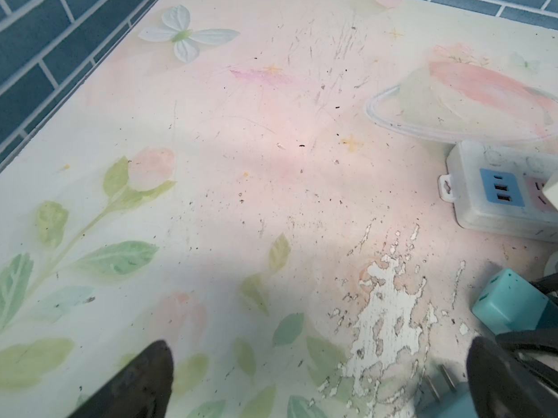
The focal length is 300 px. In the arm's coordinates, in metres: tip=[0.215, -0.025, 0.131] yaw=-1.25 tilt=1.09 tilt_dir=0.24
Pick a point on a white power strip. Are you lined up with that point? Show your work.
White power strip: at (494, 181)
Where the gripper would land if it went straight down: (290, 372)
Offset right in the picture ≈ 0.175 m
Offset up in the picture ≈ 0.135 m
Picture right, in the arm's axes = (cos(yaw), sin(yaw)) = (cos(-1.25), sin(-1.25)) = (0.315, -0.949)
Picture up, in the arm's axes = (-sin(yaw), cos(yaw)) = (0.949, 0.315)
Move = offset right × picture right + offset up × picture up = 0.175 × (0.315, -0.949) + 0.135 × (0.949, 0.315) = (0.183, -0.124) m
Goal = tip + move = (0.215, -0.025) + (0.183, -0.124) = (0.398, -0.149) m
Length of the move = √(0.183² + (-0.124)²) = 0.221 m
Lined up (within 0.02 m)? 0.221 ≥ 0.02, so no
